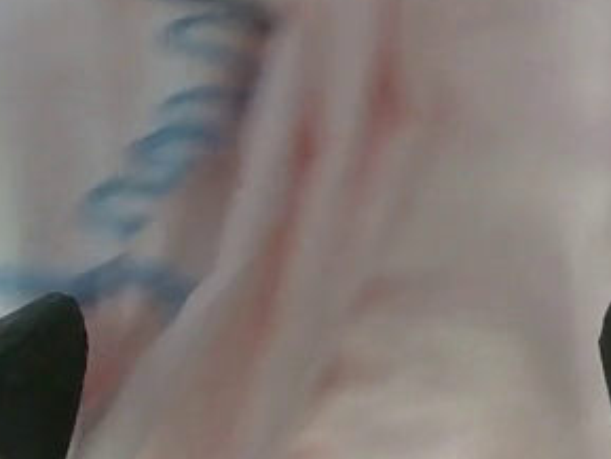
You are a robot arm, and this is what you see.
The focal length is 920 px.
(1) What's the length of the vector from the surface at (500, 32) to the surface at (430, 214)?
Options: 0.8in | 3.7in | 1.8in | 0.4in
Solution: 1.8in
(2) In the actual world, the surface at (472, 379) is how far from the surface at (514, 41)?
Options: 5.3in | 16.6in | 9.4in | 3.0in
Solution: 3.0in
(3) How far is the surface at (514, 41) from where the picture was taken?
Options: 4.7in | 8.1in
Solution: 8.1in
(4) Tell me how far into the scene the surface at (472, 379) sits, measured from the camera.
Options: 7.8in | 15.6in
Solution: 7.8in
(5) the depth at the surface at (500, 32)?
Options: 8.1in | 17.8in
Solution: 8.1in
